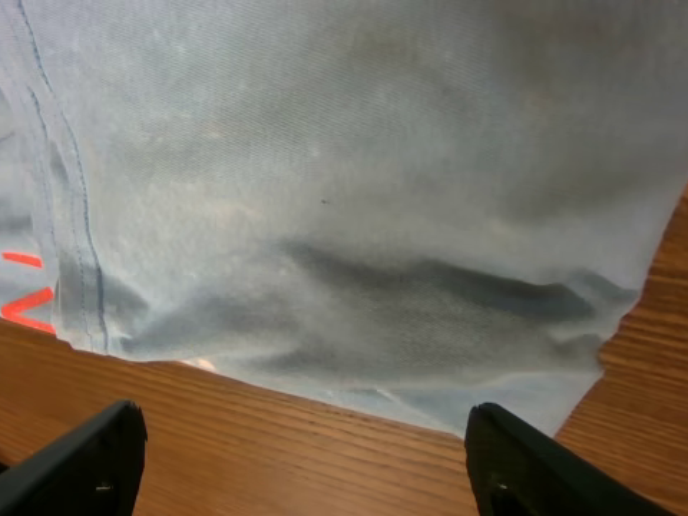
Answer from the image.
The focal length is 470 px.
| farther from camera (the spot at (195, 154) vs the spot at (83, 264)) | the spot at (83, 264) |
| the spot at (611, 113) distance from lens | 5.4in |
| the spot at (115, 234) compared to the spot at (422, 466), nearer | the spot at (115, 234) |
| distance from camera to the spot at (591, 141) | 5.5in |
